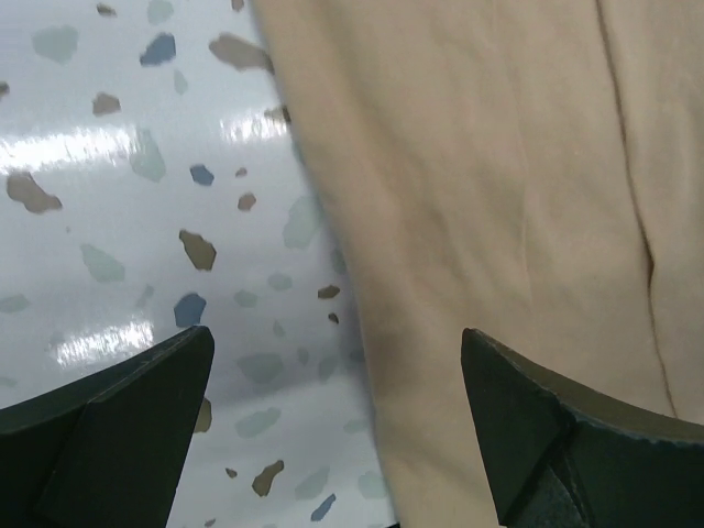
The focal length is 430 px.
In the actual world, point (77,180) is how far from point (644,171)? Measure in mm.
271
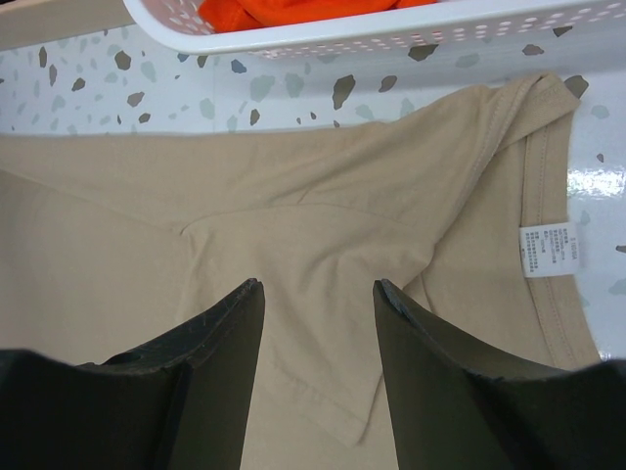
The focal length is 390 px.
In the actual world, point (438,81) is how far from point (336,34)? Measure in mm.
96
